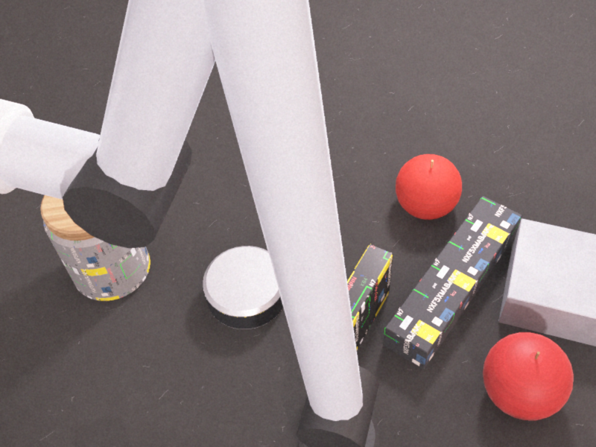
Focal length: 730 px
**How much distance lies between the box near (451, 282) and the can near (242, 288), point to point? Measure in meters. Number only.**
0.209

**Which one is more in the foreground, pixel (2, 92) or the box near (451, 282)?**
box near (451, 282)

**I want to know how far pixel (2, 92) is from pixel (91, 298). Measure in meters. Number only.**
0.374

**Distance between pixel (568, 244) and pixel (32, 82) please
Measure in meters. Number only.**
0.713

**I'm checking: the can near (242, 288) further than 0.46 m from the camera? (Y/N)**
Y

